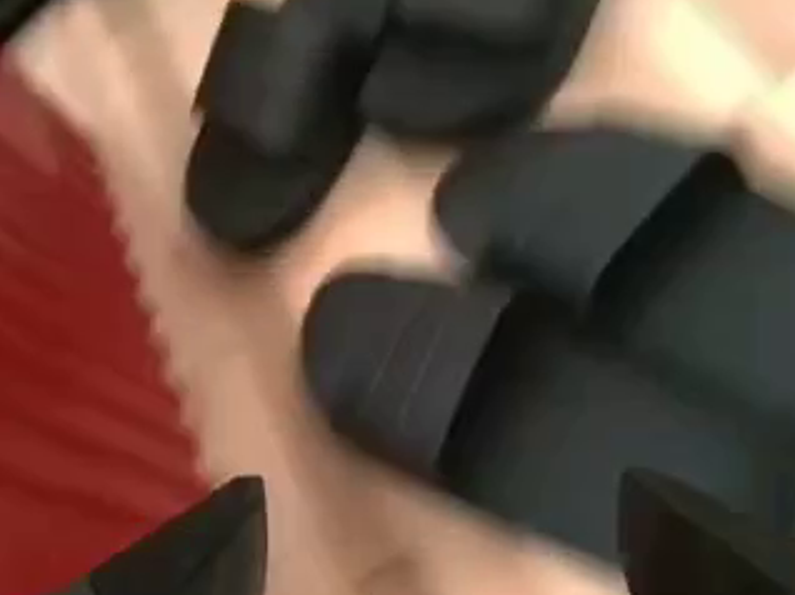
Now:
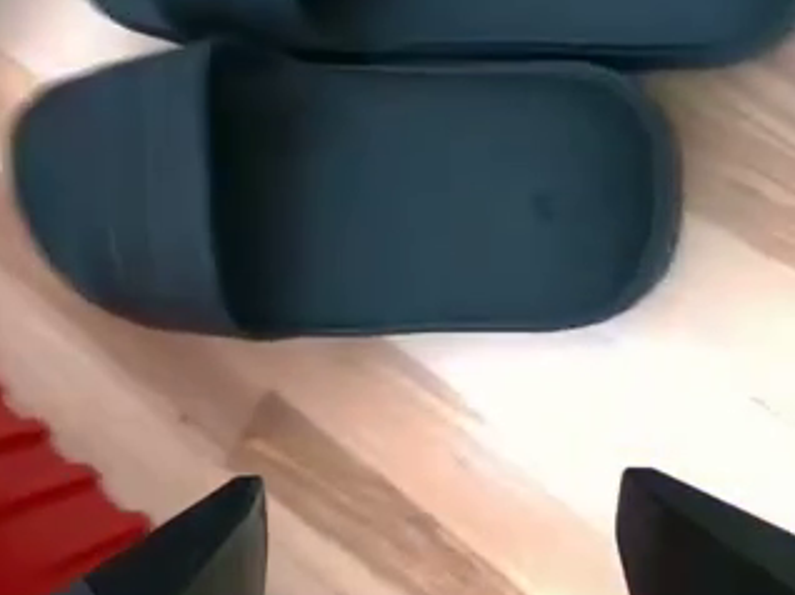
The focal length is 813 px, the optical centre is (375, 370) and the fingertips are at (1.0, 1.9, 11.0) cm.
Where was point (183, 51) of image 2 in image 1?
[487, 290]
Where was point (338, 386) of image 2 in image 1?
[470, 564]
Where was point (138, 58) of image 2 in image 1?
[452, 284]
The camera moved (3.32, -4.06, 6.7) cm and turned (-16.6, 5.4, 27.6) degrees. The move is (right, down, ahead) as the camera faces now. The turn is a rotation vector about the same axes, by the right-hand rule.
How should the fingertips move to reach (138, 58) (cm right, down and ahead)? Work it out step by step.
Match in image 1: (452, 284)
Lens distortion: small
With the camera's turn undone = (452, 284) rotated by (16.6, -5.4, -27.6) degrees = (269, 31)
Parallax in x = 269 - 138 = 131 px
Pixels from centre = 269 - 375 = -106 px
Depth = (focal length · move right - pixels from centre · move ahead) / parallax = (813 · 3.32 - (-106) · 6.7) / 131 = (2699.16 - (-710.2)) / 131 = 3409.36 / 131 = 26.0 cm
Right of the camera = (x - centre x) · depth / focal length = (138 - 375) · 26.0 / 813 = -7.6 cm
Down from the camera = (y - centre y) · depth / focal length = (58 - 370) · 26.0 / 813 = -10.0 cm
Offset = (right, down, depth) - fingertips = (-7.6, -10.0, 26.0) - (1.0, 1.9, 11.0) = (-8.6, -11.9, 15.0) cm
Between the fingers? no
